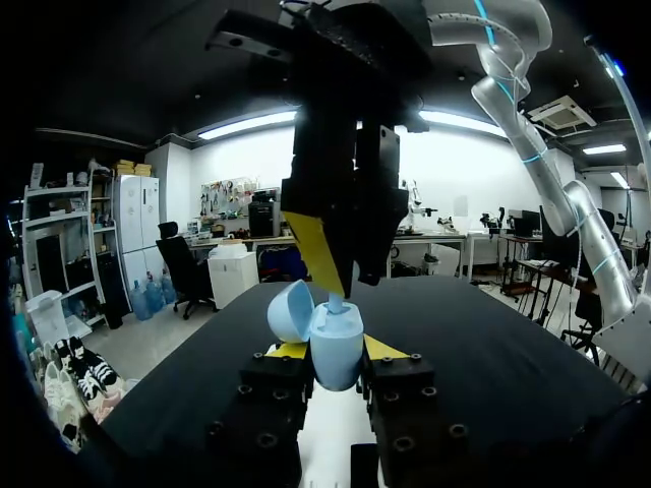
- nearest pick (the surface at (437, 236), the surface at (440, 147)): surface at (437, 236)
- nearest pick (the surface at (346, 418), the surface at (500, 157)): surface at (346, 418)
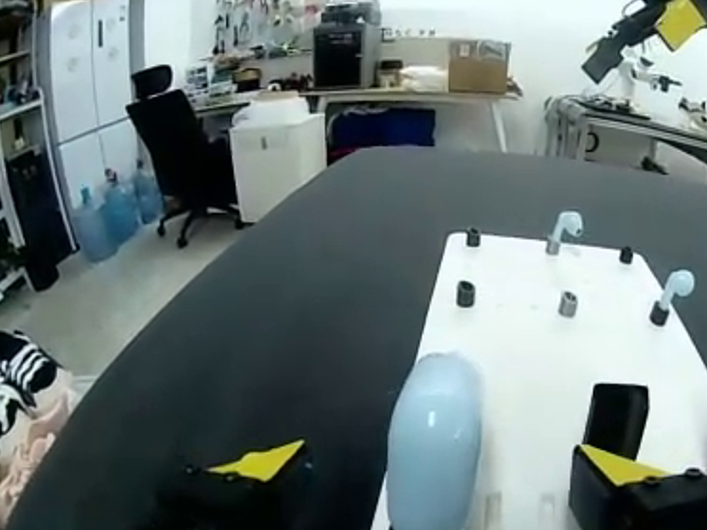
- nearest pick (the surface at (561, 268), the surface at (113, 266)): surface at (561, 268)
- nearest pick (the surface at (706, 306), the surface at (470, 116)): surface at (706, 306)
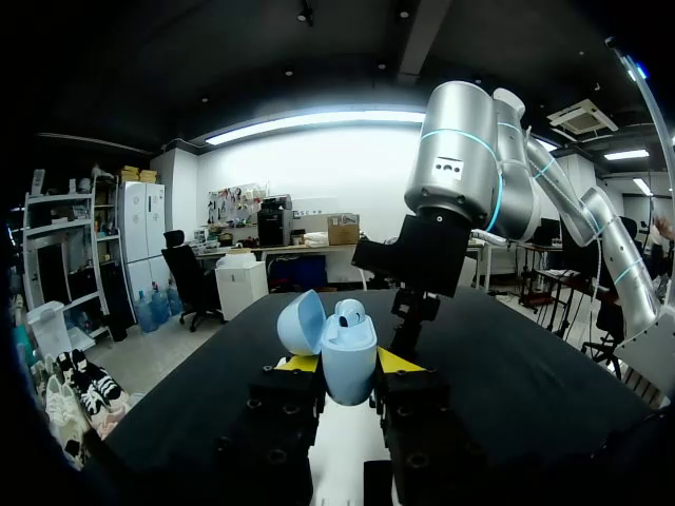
- nearest pick (the surface at (193, 153), the surface at (262, 268)): surface at (262, 268)
- nearest pick (the surface at (402, 179), the surface at (435, 254)): surface at (435, 254)
